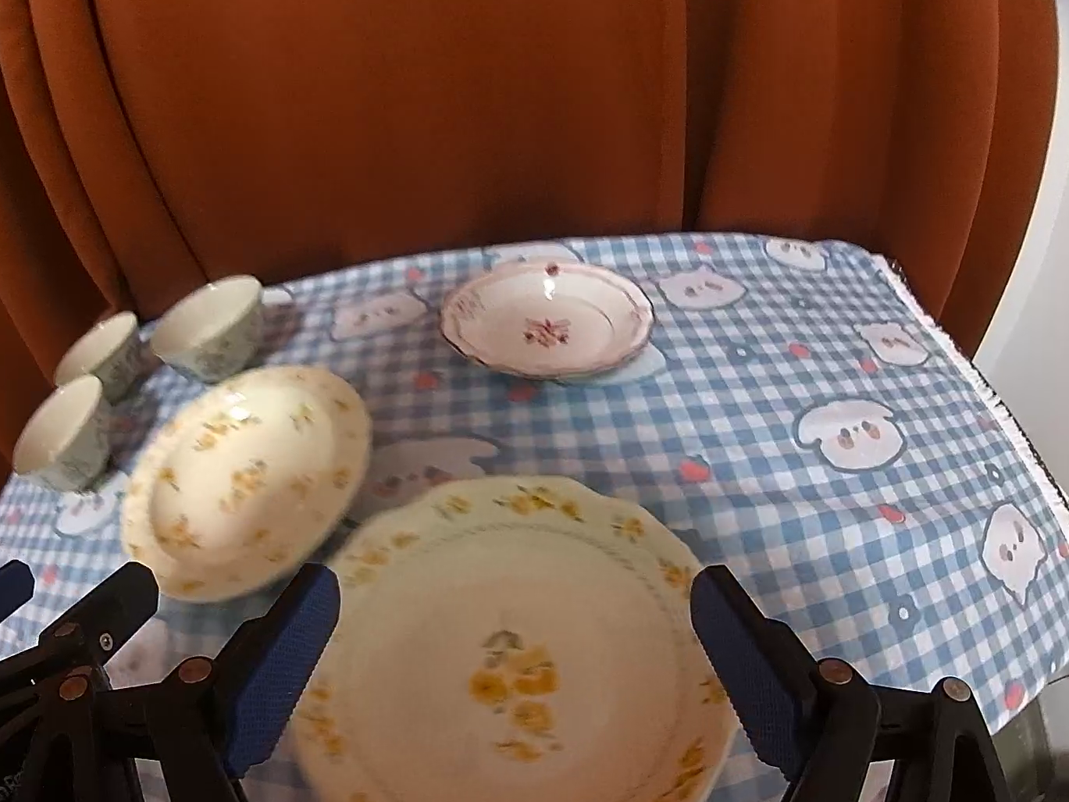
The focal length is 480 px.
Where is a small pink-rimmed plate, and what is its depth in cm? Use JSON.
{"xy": [537, 321], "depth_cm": 41.9}
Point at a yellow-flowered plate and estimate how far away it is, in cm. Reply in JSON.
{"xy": [515, 712], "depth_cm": 20.7}
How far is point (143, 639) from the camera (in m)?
0.234
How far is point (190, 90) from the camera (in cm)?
31.8
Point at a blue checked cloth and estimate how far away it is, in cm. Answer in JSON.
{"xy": [797, 420], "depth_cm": 33.0}
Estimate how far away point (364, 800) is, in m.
0.161
